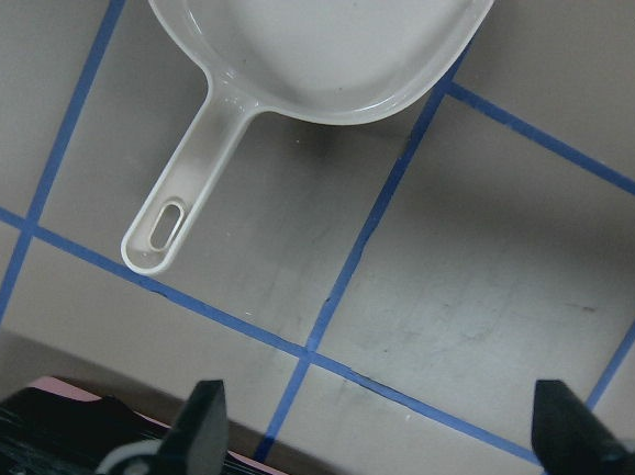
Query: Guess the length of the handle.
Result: 13.6 centimetres
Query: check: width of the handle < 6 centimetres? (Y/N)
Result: Y
